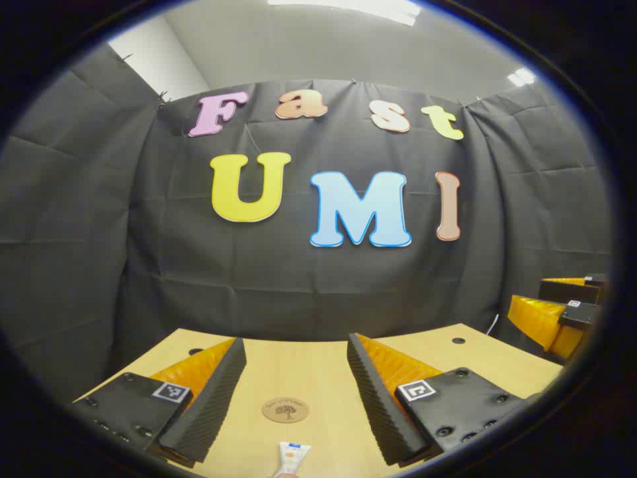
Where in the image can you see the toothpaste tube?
(292, 459)

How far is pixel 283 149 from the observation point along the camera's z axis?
91.1cm

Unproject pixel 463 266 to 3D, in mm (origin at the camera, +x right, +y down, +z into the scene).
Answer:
(779, 156, 934)

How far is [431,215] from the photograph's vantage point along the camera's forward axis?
36.52 inches

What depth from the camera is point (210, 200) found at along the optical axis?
853mm

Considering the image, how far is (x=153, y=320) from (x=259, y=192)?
3.022 ft

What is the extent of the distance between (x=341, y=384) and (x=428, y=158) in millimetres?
1172

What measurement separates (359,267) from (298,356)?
0.478 meters

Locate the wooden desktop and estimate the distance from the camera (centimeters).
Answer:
(302, 358), 57.1 centimeters

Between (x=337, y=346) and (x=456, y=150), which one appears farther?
(x=456, y=150)

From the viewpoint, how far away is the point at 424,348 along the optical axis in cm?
61.0

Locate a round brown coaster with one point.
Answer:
[285, 409]

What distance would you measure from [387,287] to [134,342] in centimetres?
142.0

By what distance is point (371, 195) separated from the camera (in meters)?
0.899

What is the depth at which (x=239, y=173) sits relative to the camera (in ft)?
2.886

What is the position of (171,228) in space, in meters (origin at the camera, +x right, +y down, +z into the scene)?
(-0.681, -0.064, 0.820)

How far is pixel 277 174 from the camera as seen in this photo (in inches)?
35.24

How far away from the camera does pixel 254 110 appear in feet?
3.028

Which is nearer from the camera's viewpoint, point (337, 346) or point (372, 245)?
point (337, 346)
